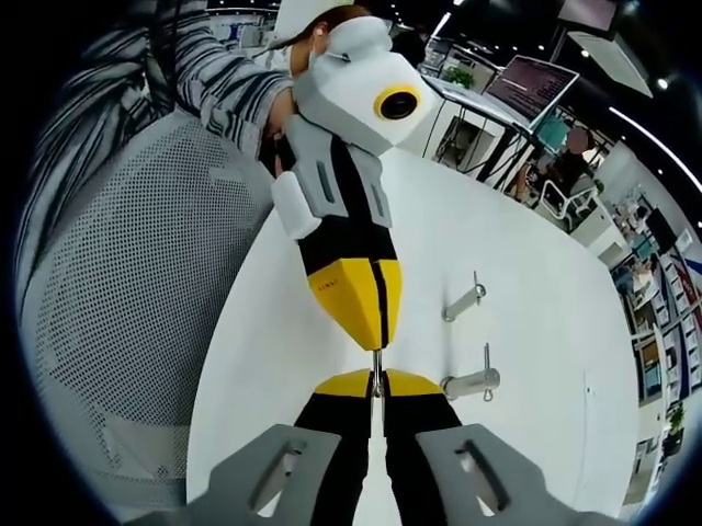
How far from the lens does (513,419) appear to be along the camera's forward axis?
0.190 m

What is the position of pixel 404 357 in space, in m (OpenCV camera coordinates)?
(0.037, 0.086, 0.210)

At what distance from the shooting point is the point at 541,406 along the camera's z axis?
20.4cm

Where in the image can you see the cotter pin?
[375, 363]

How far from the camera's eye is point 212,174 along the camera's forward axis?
0.186 metres

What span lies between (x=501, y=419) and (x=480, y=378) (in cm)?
11.0

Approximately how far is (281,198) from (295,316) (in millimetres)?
133

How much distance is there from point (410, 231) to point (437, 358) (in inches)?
6.71

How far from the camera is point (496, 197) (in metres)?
0.460

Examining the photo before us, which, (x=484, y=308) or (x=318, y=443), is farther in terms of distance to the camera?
(x=484, y=308)

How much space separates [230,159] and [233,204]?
2.05 inches

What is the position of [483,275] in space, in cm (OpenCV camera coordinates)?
(16.8, 1.0, 30.2)

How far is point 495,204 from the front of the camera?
0.439 m

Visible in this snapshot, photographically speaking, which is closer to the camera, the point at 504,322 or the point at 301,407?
the point at 301,407

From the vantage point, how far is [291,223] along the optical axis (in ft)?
0.337

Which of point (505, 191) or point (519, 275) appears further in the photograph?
point (505, 191)

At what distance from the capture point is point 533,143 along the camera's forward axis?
3.796 feet

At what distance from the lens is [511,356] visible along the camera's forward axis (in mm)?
239
